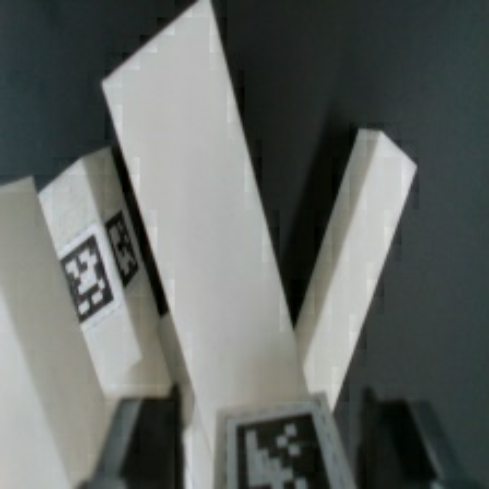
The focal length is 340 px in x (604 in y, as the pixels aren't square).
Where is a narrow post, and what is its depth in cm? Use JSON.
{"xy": [361, 263], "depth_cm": 16.7}
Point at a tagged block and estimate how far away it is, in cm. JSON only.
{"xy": [92, 273], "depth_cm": 13.3}
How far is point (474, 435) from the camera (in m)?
0.212
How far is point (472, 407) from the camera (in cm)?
20.9
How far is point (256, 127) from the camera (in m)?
0.186
